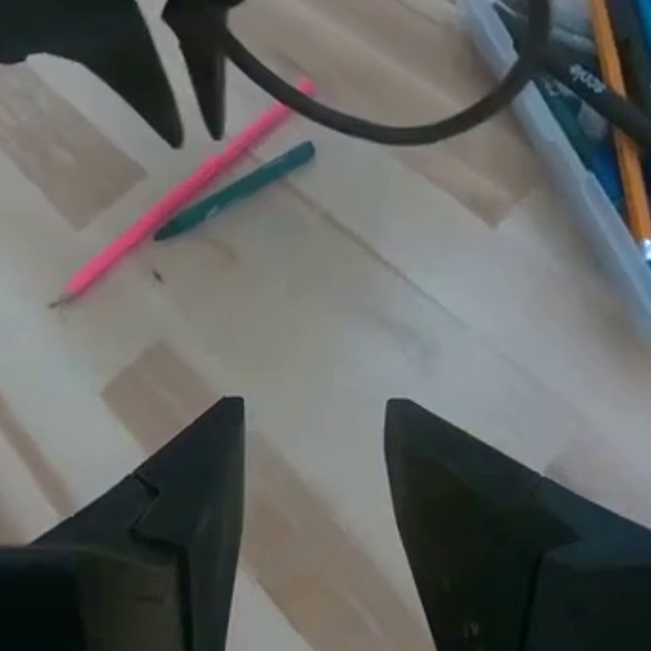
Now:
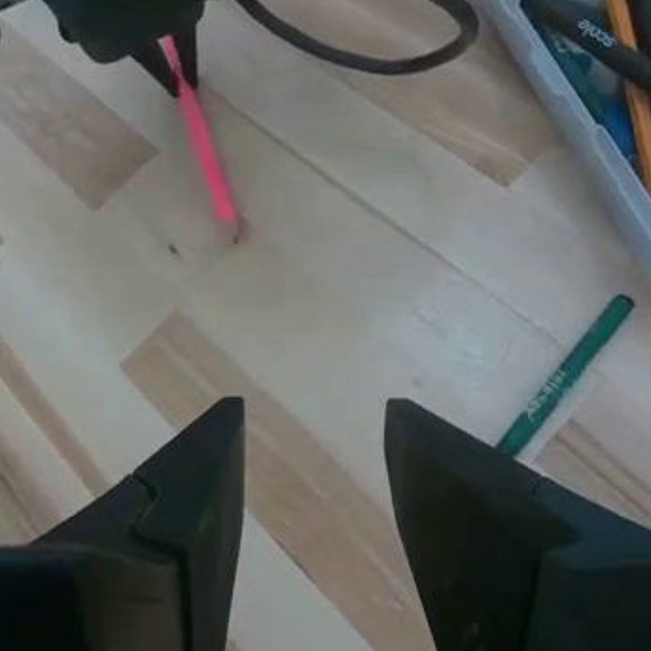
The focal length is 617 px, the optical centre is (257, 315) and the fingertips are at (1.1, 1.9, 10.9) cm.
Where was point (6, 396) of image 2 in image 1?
out of view
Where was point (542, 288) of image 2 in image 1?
[528, 331]
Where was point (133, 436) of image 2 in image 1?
[109, 466]
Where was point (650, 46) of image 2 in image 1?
[638, 94]
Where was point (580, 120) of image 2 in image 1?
[570, 165]
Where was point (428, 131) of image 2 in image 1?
[420, 167]
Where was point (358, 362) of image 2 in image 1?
[341, 396]
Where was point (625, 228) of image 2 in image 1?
[611, 273]
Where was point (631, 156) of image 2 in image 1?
[618, 201]
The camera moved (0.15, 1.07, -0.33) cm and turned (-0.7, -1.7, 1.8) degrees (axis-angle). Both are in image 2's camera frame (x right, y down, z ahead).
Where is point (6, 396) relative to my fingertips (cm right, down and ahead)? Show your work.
In image 1: out of view, so can't triangulate
Estimated depth ≈ 28.6 cm
Right of the camera = (x − centre x) × depth / focal length = (6 − 257) × 28.6 / 617 = -11.6 cm
Down from the camera = (y − centre y) × depth / focal length = (396 − 315) × 28.6 / 617 = 3.8 cm
From the fingertips = (right, down, depth) − fingertips = (-11.6, 3.8, 28.6) − (1.1, 1.9, 10.9) = (-12.7, 1.9, 17.7) cm
Between the fingers? no
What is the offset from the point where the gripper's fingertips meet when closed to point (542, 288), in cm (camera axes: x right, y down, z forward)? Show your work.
In image 1: (528, 331)
Lens distortion: small
With the camera's turn undone = (528, 331) rotated by (0.7, 1.7, -1.8) degrees = (550, 315)
Shift in y = 315 − 288 = 27 px
Pixels from centre = 315 − 315 = 0 px
Depth = (focal length × move down − pixels from centre × move ahead) / shift = (617 × 1.07 − 0 × (-0.33)) / 27 = (660.19 − 0) / 27 = 660.19 / 27 = 24.5 cm
Right of the camera = (x − centre x) × depth / focal length = (542 − 257) × 24.5 / 617 = 11.3 cm
Down from the camera = (y − centre y) × depth / focal length = (288 − 315) × 24.5 / 617 = -1.1 cm
From the fingertips = (right, down, depth) − fingertips = (11.3, -1.1, 24.5) − (1.1, 1.9, 10.9) = (10.2, -3.0, 13.6) cm
Between the fingers? no
